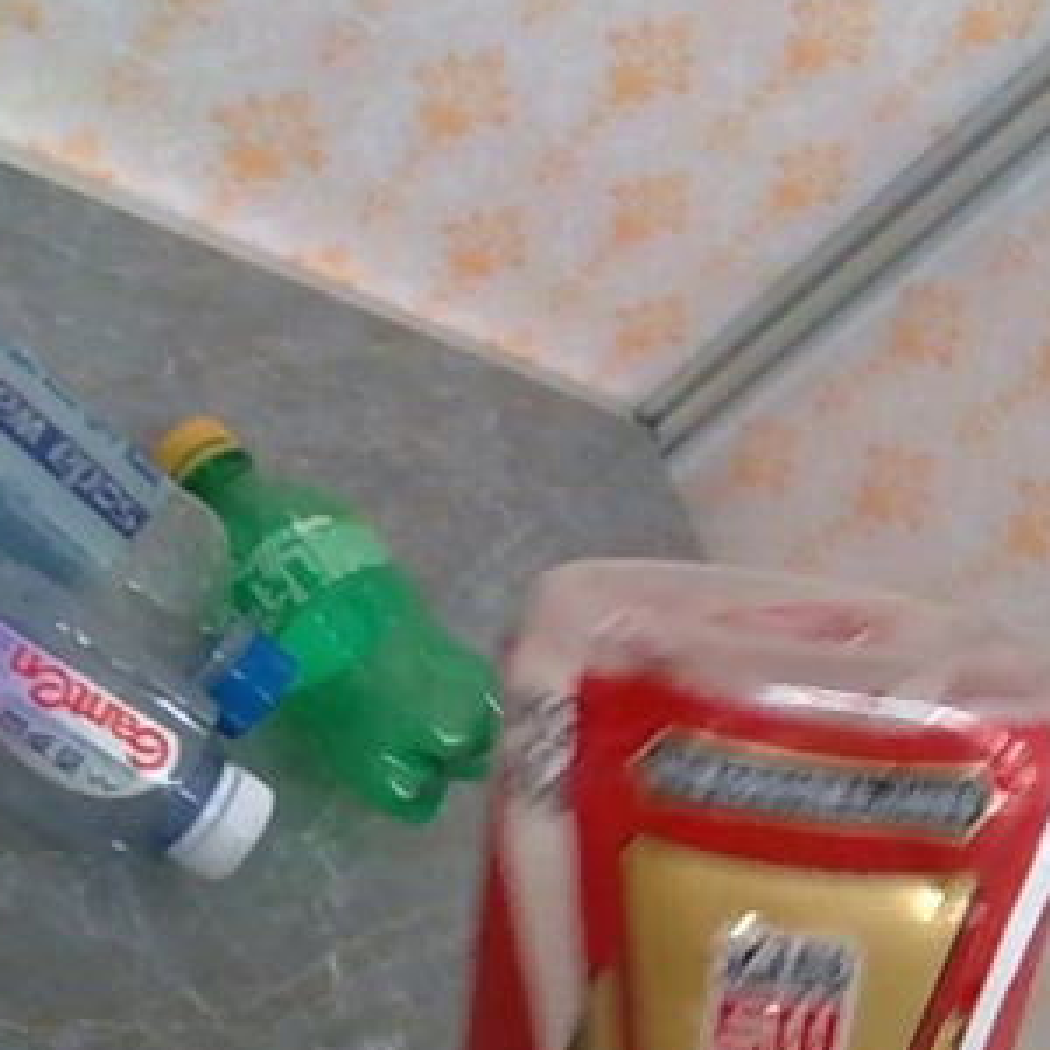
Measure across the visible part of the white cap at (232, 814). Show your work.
True size ≈ 3.2 cm
Endpoints: (192, 872), (259, 778)
Size in pixels = √((259 - 192)² + (872 - 778)²) = 115 px
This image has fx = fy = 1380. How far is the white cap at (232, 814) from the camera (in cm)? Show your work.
Distance from the camera = focal length · true size / size in pixels = 1380 · 3.2 / 115 = 38.4 cm
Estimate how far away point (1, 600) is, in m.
0.349
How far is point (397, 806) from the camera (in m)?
0.439
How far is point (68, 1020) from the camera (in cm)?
35.9
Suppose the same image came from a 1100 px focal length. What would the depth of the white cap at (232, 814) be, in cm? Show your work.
Distance from the camera = focal length · true size / size in pixels = 1100 · 3.2 / 115 = 30.6 cm
